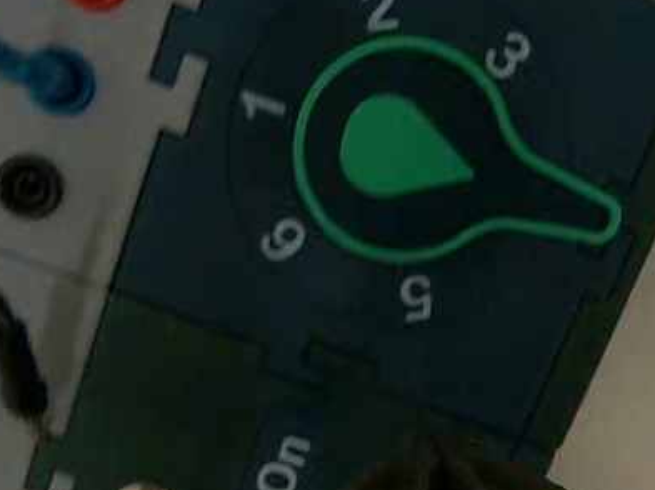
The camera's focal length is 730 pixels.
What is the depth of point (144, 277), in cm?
16.0
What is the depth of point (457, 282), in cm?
16.2
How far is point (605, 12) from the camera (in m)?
0.151
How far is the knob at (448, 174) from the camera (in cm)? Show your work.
Physical span: about 3.8 cm
Endpoints: (365, 257), (508, 115)
Apparent span = sqrt((508 - 365)^2 + (257 - 115)^2) = 202 px
Depth = focal length * physical span / apparent span = 730 * 3.8 / 202 = 13.7 cm
